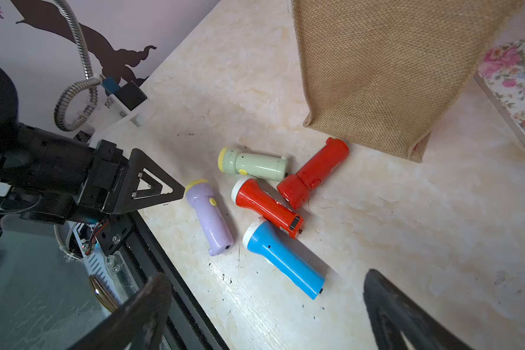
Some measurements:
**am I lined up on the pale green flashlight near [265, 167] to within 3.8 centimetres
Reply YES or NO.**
NO

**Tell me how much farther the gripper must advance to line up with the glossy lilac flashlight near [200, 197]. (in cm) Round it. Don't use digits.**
twenty-two centimetres

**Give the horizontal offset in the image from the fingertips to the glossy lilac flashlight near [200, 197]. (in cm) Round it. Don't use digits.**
eleven centimetres to the left

